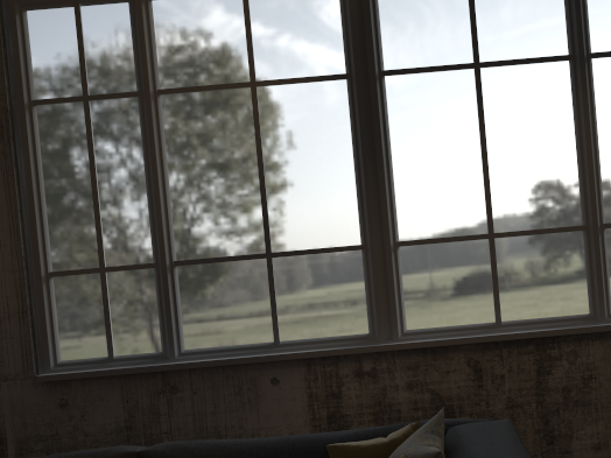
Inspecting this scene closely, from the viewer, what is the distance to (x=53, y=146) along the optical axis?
6.41 meters

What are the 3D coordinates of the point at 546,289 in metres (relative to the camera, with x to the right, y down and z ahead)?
(1.47, 0.37, 6.22)

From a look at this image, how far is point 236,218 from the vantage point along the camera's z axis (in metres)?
6.33

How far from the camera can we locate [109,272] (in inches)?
250

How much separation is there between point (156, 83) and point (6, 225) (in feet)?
4.05

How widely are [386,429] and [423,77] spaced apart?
3.02 metres

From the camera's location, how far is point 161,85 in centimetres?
639

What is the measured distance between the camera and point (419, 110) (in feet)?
20.7

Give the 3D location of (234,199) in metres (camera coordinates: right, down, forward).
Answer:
(-0.42, -0.17, 6.34)

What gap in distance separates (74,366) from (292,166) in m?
1.79

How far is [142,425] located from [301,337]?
1089 millimetres

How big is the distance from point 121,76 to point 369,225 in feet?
5.70

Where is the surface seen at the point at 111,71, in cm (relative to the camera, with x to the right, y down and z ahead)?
(-116, -94, 640)

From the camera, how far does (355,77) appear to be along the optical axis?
20.6 feet

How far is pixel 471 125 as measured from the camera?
6275mm

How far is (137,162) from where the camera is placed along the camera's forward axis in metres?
6.38

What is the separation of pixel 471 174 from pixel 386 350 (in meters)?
1.19

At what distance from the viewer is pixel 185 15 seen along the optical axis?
21.0 ft
